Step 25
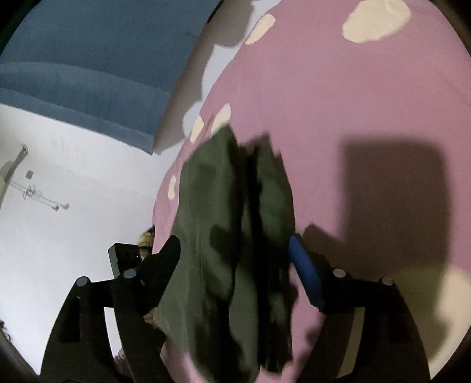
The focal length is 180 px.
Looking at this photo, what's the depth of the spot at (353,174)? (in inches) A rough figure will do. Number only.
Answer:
4
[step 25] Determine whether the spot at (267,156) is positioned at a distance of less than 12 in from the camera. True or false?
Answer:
True.
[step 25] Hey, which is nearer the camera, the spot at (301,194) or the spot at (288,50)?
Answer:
spot at (301,194)
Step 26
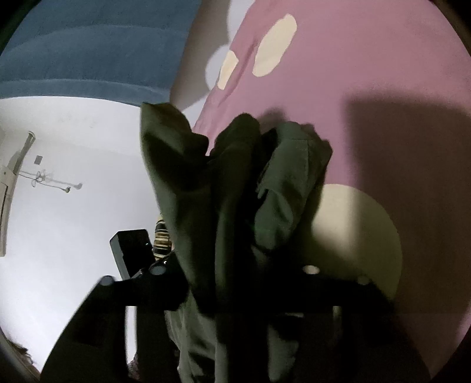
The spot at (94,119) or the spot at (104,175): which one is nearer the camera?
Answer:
spot at (94,119)
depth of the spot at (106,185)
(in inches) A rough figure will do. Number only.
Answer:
41
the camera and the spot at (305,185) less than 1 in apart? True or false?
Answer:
False.
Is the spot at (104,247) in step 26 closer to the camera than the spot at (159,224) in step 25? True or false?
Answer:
False.
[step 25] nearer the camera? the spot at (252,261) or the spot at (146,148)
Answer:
spot at (252,261)
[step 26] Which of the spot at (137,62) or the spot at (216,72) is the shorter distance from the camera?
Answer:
spot at (137,62)
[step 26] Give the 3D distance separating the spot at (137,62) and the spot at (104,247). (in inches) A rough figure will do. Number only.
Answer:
44
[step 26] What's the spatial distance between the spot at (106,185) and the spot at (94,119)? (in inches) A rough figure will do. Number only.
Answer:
18
